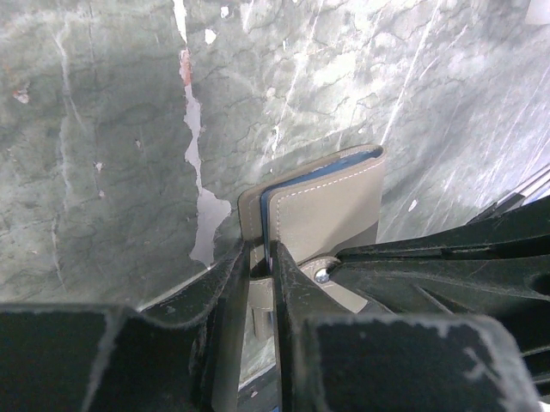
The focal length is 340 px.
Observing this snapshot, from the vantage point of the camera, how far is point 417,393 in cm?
2.9

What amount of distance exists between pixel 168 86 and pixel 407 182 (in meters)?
0.18

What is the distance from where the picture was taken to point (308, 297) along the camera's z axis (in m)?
0.08

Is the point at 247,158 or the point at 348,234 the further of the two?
the point at 348,234

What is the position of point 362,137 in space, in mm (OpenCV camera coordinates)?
(46, -37, 177)

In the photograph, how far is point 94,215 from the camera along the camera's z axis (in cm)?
10.6

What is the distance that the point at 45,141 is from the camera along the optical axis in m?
0.09

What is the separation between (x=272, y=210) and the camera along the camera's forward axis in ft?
0.46

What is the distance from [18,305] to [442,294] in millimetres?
154

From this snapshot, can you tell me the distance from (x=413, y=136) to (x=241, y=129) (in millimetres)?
131

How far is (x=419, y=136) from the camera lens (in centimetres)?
21.5

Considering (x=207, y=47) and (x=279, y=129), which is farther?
(x=279, y=129)

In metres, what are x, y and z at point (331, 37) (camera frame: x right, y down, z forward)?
(0.023, -0.069, 0.134)

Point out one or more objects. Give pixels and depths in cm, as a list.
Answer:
- wallet (331, 197): 15.1 cm

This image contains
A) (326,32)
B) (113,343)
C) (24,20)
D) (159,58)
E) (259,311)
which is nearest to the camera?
(113,343)

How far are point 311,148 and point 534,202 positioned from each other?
9.6cm

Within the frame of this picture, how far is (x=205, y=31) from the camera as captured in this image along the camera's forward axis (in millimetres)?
102

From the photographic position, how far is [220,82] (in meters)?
0.11
